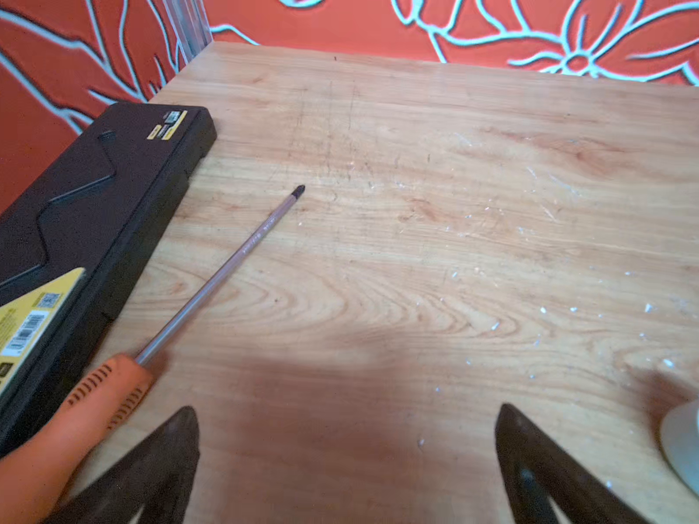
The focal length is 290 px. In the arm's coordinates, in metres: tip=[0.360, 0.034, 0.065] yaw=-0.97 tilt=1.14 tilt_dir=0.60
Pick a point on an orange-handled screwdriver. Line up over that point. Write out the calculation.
Orange-handled screwdriver: at (102, 399)
Going straight down, the gripper lands at: (344, 445)
Error right in the image ≈ -0.105 m
Error up in the image ≈ 0.014 m
Image right, in the arm's axes = (cos(yaw), sin(yaw)) = (cos(-0.97), sin(-0.97)) = (0.565, -0.825)
Image up, in the arm's axes = (-sin(yaw), cos(yaw)) = (0.825, 0.565)
Move = error right * image right + error up * image up = -0.105 * (0.565, -0.825) + 0.014 * (0.825, 0.565) = (-0.048, 0.095) m
Goal = tip + move = (0.360, 0.034) + (-0.048, 0.095) = (0.312, 0.129) m
Distance to move = sqrt((-0.048)^2 + 0.095^2) = 0.106 m
Already lined up (within 0.02 m)? 0.106 >= 0.02, so no
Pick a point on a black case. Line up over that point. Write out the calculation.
Black case: at (56, 217)
Going straight down, the gripper lands at: (344, 445)
Error right in the image ≈ -0.182 m
Error up in the image ≈ 0.114 m
Image right, in the arm's axes = (cos(yaw), sin(yaw)) = (cos(-0.97), sin(-0.97)) = (0.565, -0.825)
Image up, in the arm's axes = (-sin(yaw), cos(yaw)) = (0.825, 0.565)
Move = error right * image right + error up * image up = -0.182 * (0.565, -0.825) + 0.114 * (0.825, 0.565) = (-0.009, 0.215) m
Goal = tip + move = (0.360, 0.034) + (-0.009, 0.215) = (0.351, 0.249) m
Distance to move = sqrt((-0.009)^2 + 0.215^2) = 0.215 m
Already lined up (within 0.02 m)? 0.215 >= 0.02, so no
